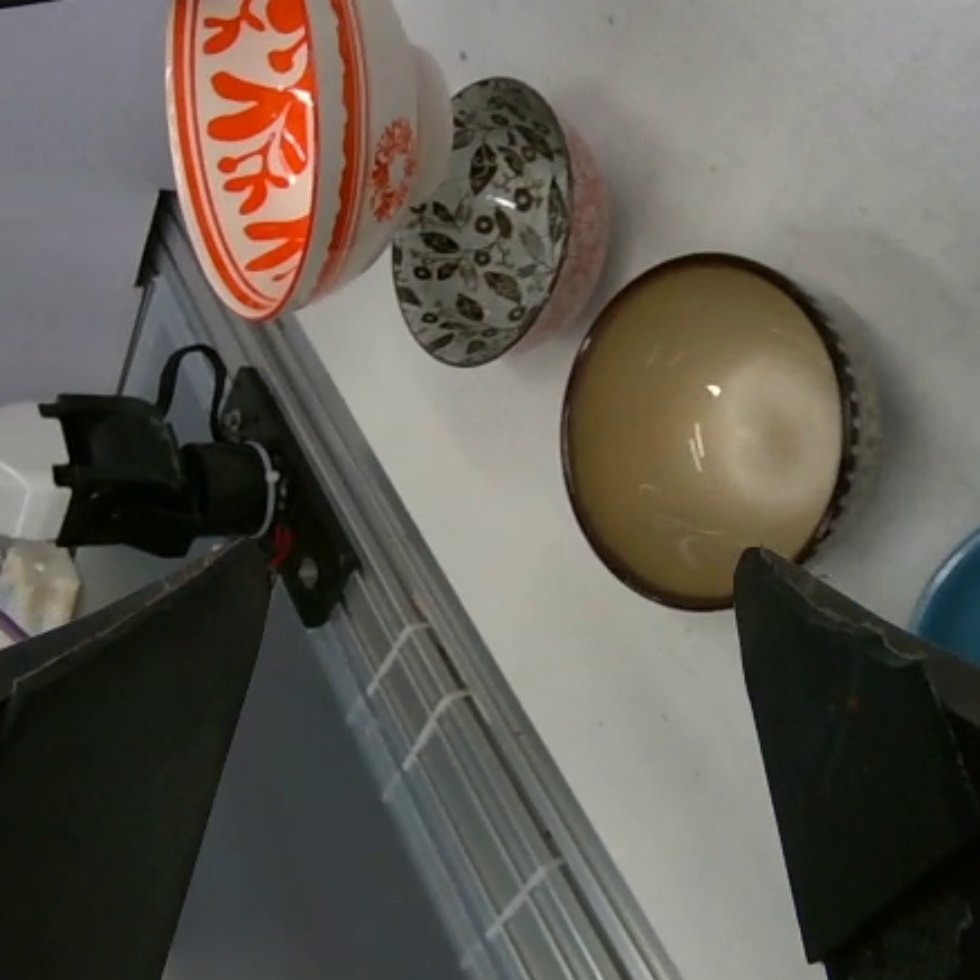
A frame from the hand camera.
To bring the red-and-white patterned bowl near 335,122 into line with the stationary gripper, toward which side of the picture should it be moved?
right
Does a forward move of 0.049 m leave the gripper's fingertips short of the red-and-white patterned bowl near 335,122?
Yes
